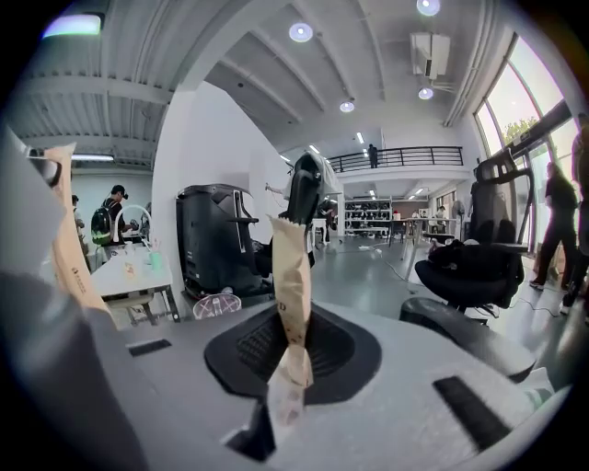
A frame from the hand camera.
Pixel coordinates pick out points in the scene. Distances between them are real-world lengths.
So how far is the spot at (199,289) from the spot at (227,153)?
225 centimetres.
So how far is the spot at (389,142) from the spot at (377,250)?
433 centimetres.
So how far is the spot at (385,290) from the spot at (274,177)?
316 centimetres.
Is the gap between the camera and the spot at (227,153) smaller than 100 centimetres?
No.
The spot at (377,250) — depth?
283 centimetres.
